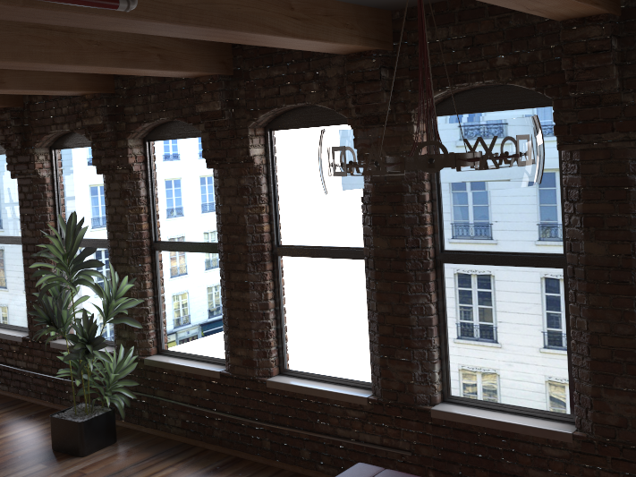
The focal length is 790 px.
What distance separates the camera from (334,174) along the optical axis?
8.97 feet

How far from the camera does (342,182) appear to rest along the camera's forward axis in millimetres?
2709

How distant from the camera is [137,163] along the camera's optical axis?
714 centimetres

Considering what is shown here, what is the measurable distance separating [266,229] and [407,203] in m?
1.37

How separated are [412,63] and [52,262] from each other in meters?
4.68

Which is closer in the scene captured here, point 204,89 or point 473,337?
point 473,337

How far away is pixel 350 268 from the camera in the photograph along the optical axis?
19.7 feet

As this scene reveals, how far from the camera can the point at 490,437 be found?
5.29 meters

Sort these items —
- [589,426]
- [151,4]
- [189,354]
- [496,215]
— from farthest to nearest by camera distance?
[189,354] → [496,215] → [589,426] → [151,4]

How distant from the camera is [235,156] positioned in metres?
6.27

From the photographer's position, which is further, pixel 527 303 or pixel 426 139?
pixel 527 303

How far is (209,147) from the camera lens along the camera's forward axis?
21.1ft

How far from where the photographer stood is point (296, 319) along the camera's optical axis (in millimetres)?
6371

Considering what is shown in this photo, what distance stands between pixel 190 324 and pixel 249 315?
35.4 inches

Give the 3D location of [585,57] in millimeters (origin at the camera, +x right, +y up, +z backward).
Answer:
(1475, 999, -4399)

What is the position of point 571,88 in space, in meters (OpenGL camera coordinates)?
(1.44, 0.86, -4.56)

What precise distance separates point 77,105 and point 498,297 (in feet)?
14.4

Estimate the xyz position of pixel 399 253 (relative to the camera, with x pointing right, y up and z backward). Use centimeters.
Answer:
(56, -10, -553)

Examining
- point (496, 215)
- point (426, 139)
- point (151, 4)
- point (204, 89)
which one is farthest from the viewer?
point (204, 89)

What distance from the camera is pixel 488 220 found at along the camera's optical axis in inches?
209

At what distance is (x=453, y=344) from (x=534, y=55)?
2.03m

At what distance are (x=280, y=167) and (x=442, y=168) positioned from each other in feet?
12.7
